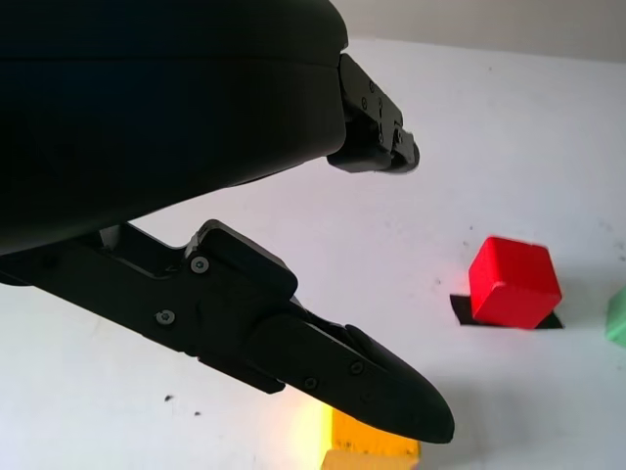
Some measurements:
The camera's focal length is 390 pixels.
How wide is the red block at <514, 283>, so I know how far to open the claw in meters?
0.064

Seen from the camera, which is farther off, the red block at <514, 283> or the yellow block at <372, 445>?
red block

